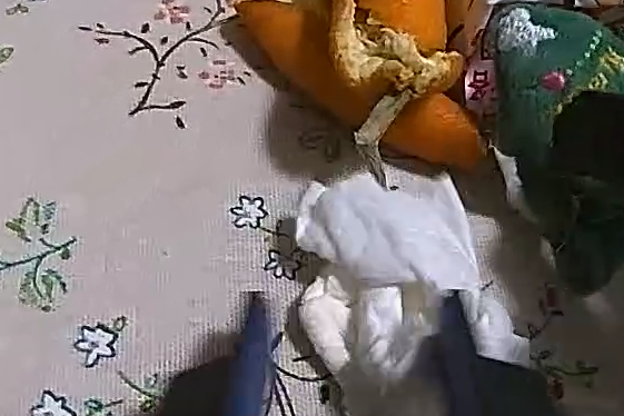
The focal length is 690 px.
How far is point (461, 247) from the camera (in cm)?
14.7
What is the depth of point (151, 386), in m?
0.13
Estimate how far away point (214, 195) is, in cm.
15.6
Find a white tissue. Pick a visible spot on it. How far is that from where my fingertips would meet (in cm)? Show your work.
Where the fingertips would meet: at (345, 318), depth ≈ 13.1 cm
White tissue: at (397, 253), depth ≈ 13.7 cm
Ahead = object depth - fingertip depth = 13.7 - 13.1 = 0.6 cm
Right of the fingertips ≈ 1.0 cm
Down from the fingertips ≈ -1.2 cm
Straight-line distance = √(ahead² + right² + down²) = √(0.6² + 1.0² + (-1.2)²) = 1.7 cm
